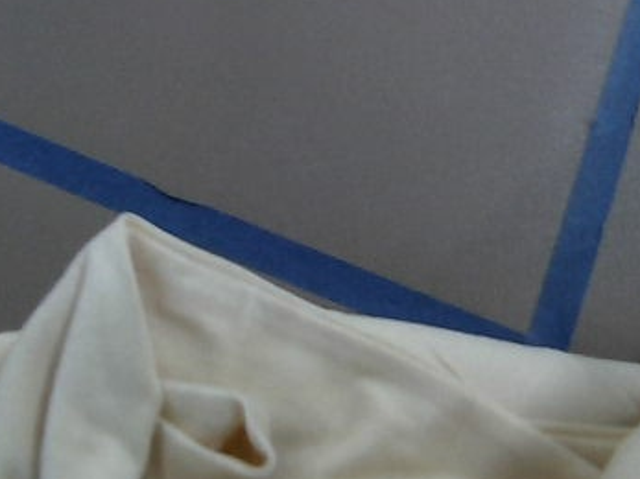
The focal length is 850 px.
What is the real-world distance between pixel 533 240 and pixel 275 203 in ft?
0.205

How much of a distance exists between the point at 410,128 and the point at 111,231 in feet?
0.283

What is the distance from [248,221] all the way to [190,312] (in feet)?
0.136

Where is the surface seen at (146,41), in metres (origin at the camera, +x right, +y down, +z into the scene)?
(-0.044, -0.051, 0.214)

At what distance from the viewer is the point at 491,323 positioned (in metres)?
0.204

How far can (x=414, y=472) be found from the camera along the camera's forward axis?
0.172 metres

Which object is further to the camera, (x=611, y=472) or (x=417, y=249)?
(x=417, y=249)

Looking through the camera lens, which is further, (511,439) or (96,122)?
(96,122)

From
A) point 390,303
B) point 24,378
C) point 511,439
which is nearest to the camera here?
point 24,378

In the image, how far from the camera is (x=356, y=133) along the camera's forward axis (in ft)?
0.693

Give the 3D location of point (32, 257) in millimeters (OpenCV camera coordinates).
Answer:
(-69, 4, 202)

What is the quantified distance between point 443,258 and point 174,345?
7.1cm

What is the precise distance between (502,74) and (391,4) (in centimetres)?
3.4

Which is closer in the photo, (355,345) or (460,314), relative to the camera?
(355,345)

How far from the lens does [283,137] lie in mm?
210

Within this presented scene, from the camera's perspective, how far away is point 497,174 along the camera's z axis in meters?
0.211

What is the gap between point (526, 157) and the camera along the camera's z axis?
0.212 m

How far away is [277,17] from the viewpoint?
0.710ft

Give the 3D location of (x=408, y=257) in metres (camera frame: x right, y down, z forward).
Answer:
(0.021, 0.004, 0.206)

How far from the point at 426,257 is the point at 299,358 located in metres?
0.049

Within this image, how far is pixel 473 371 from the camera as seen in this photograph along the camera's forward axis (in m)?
0.183

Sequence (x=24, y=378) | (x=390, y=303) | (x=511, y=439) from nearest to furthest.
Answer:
(x=24, y=378), (x=511, y=439), (x=390, y=303)

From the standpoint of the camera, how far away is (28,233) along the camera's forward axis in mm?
203
